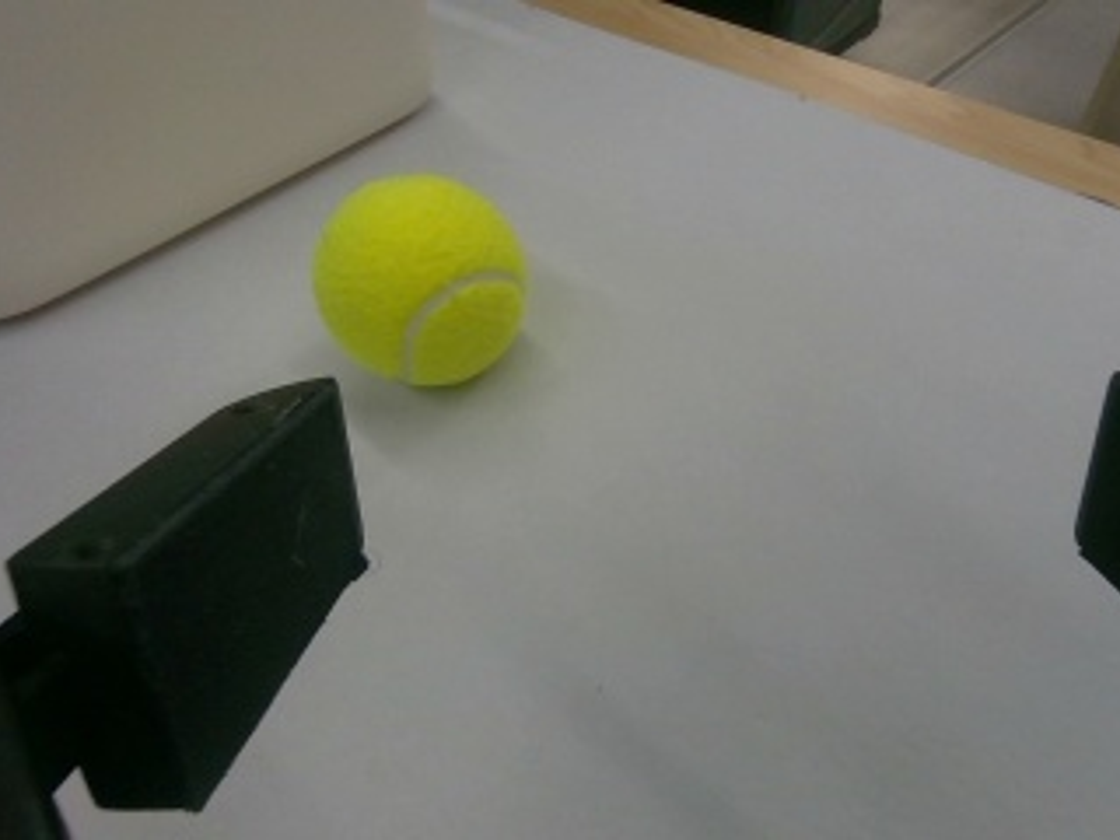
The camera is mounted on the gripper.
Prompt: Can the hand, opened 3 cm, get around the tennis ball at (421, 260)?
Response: no

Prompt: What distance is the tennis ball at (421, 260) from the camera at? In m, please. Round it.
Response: 0.22

